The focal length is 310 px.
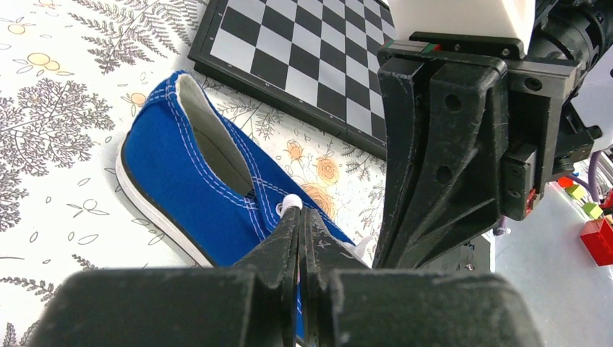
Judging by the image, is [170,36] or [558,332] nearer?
[170,36]

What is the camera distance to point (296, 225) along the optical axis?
0.384 ft

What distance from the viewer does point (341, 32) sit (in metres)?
0.389

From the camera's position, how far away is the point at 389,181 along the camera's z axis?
0.533 ft

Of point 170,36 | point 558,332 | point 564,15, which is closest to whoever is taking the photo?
point 564,15

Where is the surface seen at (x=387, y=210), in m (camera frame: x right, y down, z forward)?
(0.042, 0.018, 0.164)

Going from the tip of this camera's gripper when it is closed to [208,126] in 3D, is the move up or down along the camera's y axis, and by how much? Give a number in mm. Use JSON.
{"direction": "up", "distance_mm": 48}

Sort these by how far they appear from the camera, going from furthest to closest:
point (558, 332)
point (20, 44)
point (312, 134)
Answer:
point (558, 332), point (312, 134), point (20, 44)

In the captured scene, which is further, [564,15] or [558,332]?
[558,332]

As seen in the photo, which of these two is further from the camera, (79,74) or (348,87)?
(348,87)

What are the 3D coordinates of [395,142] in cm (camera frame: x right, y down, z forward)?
(4.3, -1.7, 15.4)

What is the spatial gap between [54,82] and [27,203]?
0.274 feet

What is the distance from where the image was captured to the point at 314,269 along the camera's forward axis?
3.01 inches

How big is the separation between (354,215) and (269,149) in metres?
0.103

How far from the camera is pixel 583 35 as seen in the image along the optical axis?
145 millimetres

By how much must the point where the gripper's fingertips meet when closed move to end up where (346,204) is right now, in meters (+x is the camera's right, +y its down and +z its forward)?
(0.039, 0.008, 0.151)

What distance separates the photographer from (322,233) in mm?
108

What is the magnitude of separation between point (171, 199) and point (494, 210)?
0.580 ft

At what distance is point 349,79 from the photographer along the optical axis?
1.164ft

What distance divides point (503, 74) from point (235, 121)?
0.675 feet

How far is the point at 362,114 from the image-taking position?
34.1 cm

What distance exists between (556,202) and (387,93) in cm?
68.5

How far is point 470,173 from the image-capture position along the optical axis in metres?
0.155

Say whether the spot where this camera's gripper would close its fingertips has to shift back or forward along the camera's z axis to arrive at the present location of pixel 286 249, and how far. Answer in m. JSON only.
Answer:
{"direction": "back", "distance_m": 0.058}

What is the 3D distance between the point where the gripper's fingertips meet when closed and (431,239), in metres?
0.073

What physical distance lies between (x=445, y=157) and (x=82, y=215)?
7.76 inches

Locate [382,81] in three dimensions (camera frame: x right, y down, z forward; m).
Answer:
(0.034, -0.044, 0.143)
